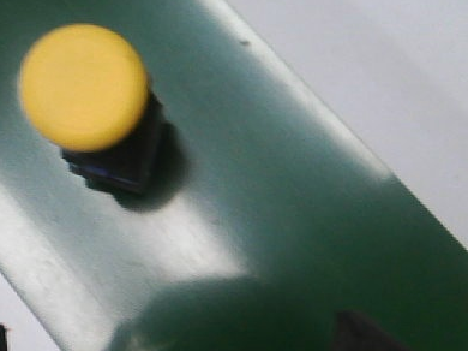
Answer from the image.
Query: What's the actual width across the yellow button at x=83, y=83? Reply in plain English.
Result: A gripper closing on the yellow button at x=83, y=83 needs an opening of about 3.8cm.
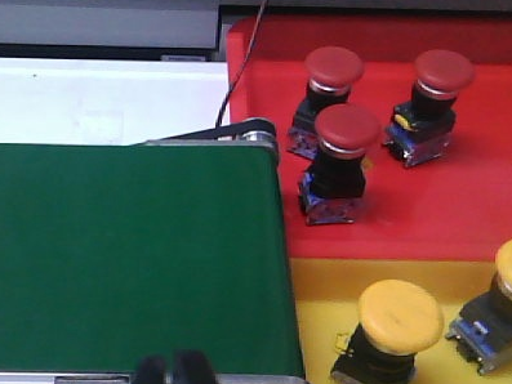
Query: What's the actual width across the red button at x=334, y=66? Reply in plain English.
Result: A gripper closing on the red button at x=334, y=66 needs an opening of about 3.5cm.
